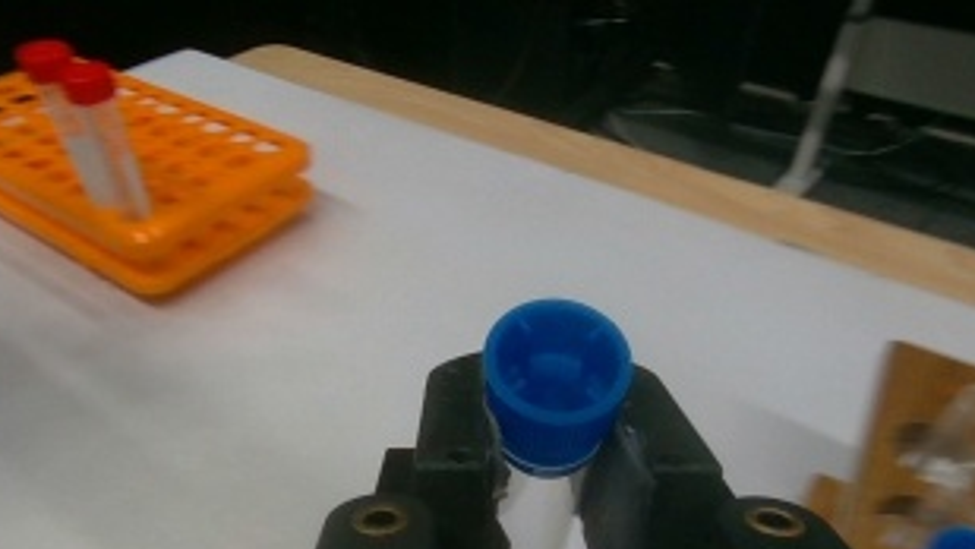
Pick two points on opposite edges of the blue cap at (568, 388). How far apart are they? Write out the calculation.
Physical span ≈ 1.6 cm
Opposite edges: (487, 388), (626, 388)
Span in pixels = 626 − 487 = 139 px
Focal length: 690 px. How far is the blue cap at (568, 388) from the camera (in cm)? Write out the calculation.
Distance from the camera = focal length × physical span ÷ span in pixels = 690 × 1.6 ÷ 139 = 7.9 cm
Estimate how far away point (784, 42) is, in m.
1.867
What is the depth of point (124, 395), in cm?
31.5
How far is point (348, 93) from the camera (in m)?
0.594
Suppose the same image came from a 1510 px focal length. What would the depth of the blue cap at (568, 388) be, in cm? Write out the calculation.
Distance from the camera = focal length × physical span ÷ span in pixels = 1510 × 1.6 ÷ 139 = 17.4 cm
